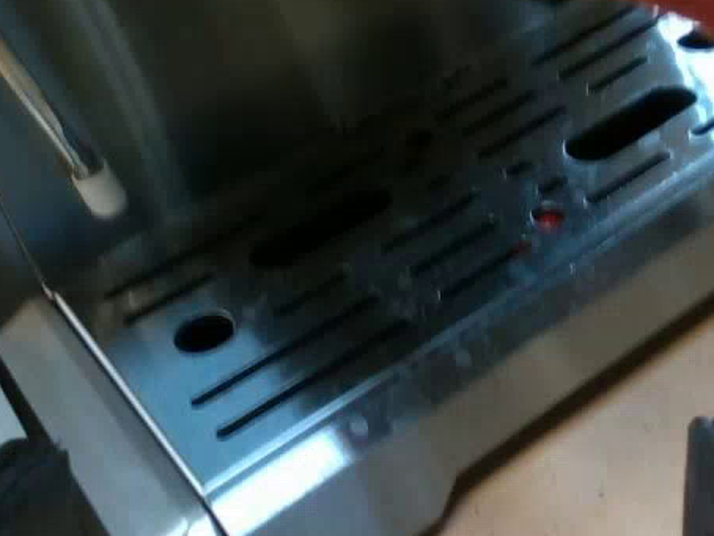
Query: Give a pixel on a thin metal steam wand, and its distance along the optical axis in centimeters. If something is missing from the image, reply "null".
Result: x=21, y=85, 28.1 centimetres
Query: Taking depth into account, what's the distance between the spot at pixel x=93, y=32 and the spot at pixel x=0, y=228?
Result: They're about 6.9 centimetres apart.
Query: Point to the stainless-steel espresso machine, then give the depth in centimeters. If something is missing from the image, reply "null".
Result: x=233, y=46, 31.9 centimetres
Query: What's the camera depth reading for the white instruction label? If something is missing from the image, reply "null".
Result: null
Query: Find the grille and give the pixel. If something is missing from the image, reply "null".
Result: x=360, y=345
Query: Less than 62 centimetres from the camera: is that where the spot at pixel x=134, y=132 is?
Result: Yes.
